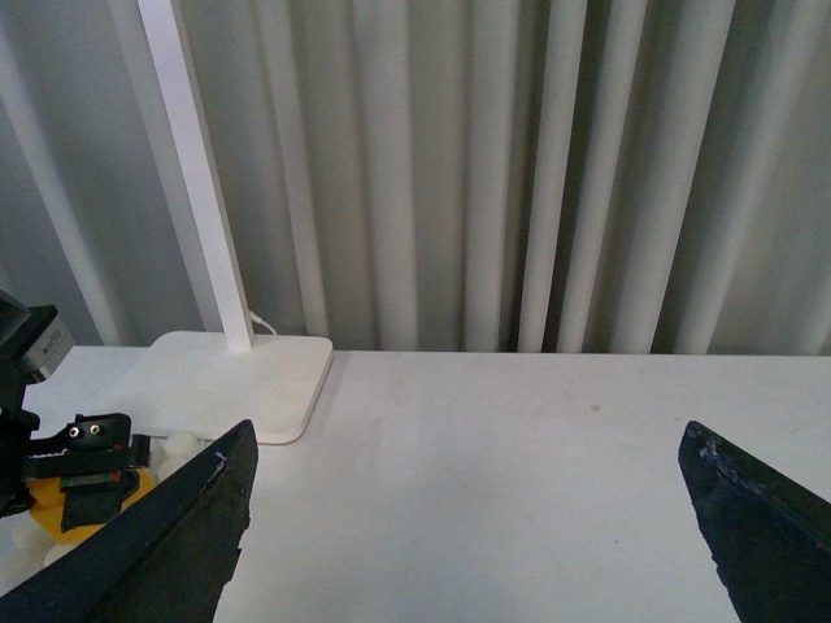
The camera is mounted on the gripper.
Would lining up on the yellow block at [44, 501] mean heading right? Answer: No.
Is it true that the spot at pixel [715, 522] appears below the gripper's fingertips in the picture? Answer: Yes.
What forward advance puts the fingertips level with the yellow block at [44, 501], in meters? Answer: About 0.117 m.
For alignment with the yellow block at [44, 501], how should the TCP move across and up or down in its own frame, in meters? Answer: Left 0.213 m; down 0.159 m.
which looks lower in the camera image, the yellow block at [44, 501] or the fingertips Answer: The yellow block at [44, 501].
